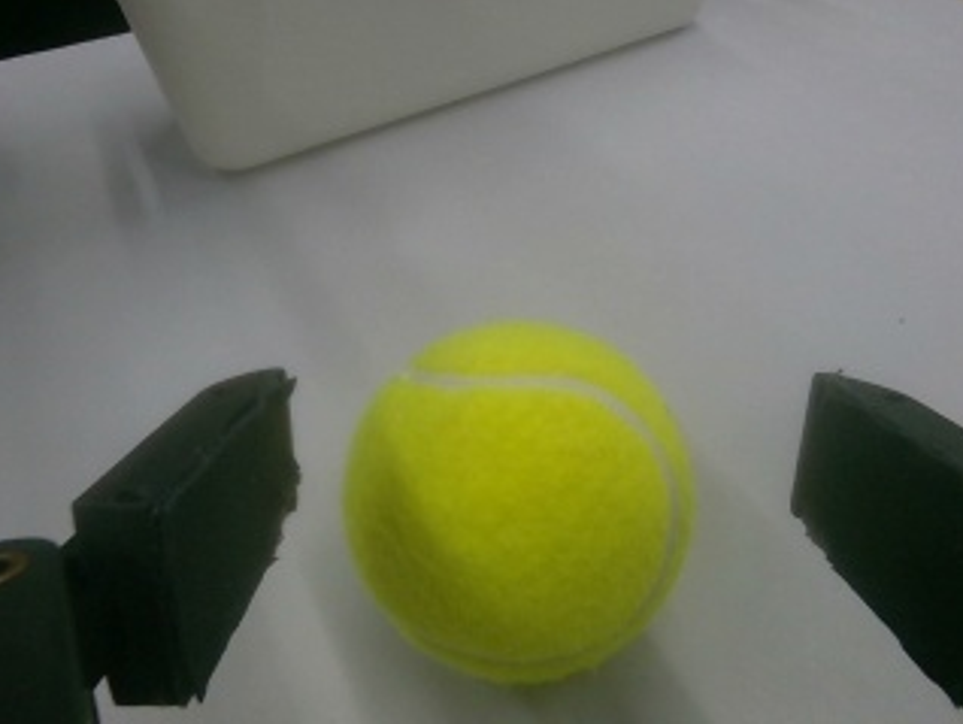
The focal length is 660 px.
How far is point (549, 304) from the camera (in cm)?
21.4
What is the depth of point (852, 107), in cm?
28.3
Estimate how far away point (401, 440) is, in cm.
10.9
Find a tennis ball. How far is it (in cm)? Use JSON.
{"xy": [519, 504], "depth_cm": 9.8}
